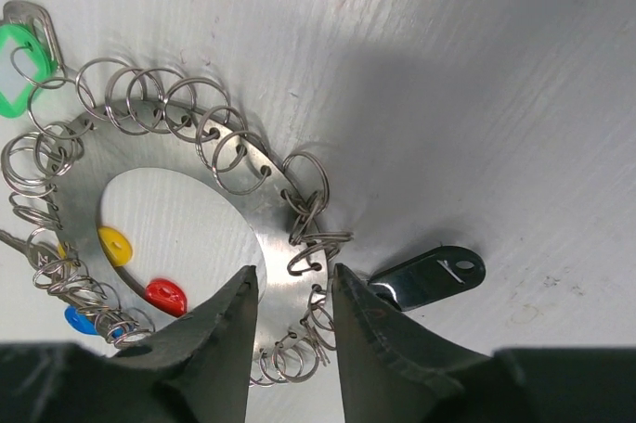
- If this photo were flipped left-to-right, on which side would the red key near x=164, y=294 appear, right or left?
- Right
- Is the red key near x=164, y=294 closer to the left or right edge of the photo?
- Left
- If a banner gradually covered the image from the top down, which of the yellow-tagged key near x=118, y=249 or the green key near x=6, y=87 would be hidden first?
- The green key
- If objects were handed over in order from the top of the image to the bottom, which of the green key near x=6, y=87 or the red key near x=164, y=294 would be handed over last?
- The red key
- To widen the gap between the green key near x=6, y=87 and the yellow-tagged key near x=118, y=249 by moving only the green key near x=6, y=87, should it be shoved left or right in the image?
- Left
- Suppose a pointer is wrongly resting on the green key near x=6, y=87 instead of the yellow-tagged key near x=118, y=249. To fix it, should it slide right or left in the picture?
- Right
